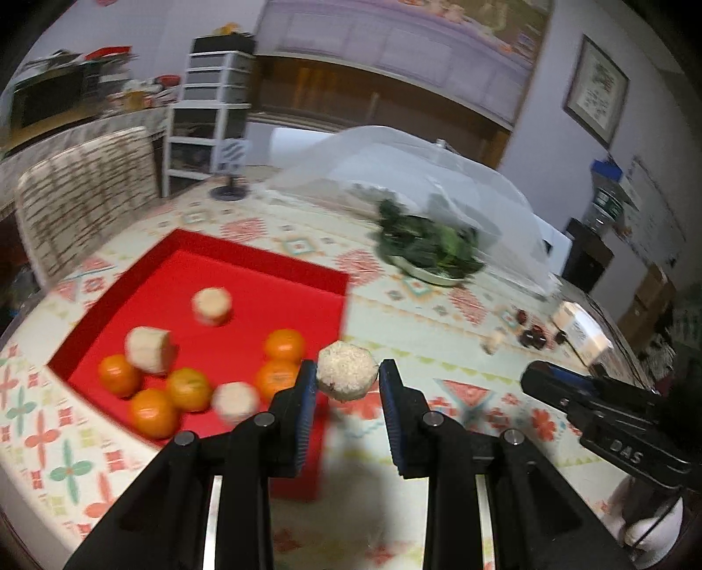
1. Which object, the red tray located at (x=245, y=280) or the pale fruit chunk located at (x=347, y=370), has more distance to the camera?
red tray
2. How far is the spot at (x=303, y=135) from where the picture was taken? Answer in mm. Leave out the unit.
829
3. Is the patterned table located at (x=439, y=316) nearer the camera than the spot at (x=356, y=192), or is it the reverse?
patterned table located at (x=439, y=316)
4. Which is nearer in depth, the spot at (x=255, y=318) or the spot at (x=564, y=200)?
spot at (x=255, y=318)
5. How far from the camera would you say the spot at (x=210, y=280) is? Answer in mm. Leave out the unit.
276
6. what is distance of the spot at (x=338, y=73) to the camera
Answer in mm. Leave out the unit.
1147
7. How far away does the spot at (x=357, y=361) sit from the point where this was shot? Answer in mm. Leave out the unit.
121
